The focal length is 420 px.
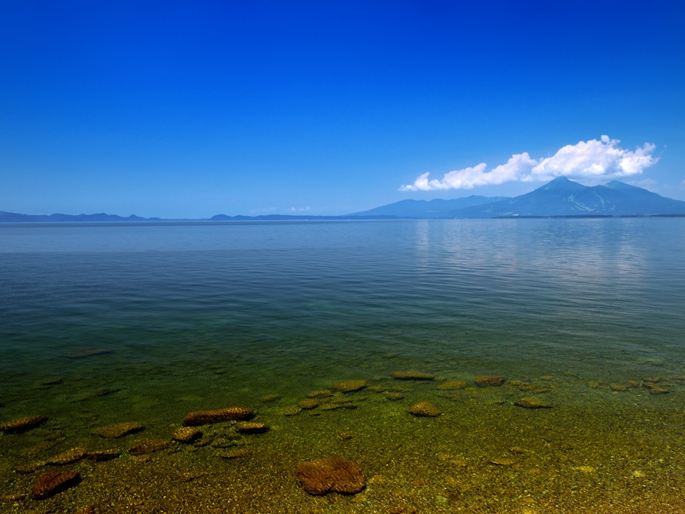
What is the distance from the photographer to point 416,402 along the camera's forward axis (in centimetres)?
1283

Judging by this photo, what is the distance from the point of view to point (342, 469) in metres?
9.26

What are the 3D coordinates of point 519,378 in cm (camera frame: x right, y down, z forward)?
(625, 427, 1453)

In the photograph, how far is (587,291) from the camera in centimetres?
3081

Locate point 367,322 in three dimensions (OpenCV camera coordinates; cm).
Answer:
(139, 364, 2303)

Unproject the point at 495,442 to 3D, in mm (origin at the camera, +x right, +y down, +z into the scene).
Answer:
(3860, 4678, 10432)

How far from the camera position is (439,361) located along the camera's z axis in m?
16.5

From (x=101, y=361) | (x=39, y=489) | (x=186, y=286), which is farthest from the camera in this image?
(x=186, y=286)

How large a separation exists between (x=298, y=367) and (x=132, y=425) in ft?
20.3

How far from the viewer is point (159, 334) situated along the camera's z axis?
21.2m

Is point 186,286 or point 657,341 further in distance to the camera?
point 186,286

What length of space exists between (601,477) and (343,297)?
2226 centimetres

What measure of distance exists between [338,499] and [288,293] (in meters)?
24.1

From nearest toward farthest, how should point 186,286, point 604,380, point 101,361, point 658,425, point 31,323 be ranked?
point 658,425
point 604,380
point 101,361
point 31,323
point 186,286

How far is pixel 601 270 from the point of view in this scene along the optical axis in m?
42.3

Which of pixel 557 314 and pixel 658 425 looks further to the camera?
pixel 557 314

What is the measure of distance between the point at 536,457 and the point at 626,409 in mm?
4389

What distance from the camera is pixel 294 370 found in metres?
15.9

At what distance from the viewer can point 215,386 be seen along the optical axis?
47.8ft

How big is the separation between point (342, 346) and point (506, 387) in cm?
743

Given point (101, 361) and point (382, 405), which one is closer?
point (382, 405)

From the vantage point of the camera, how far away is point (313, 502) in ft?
27.1

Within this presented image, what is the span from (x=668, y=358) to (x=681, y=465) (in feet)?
28.9
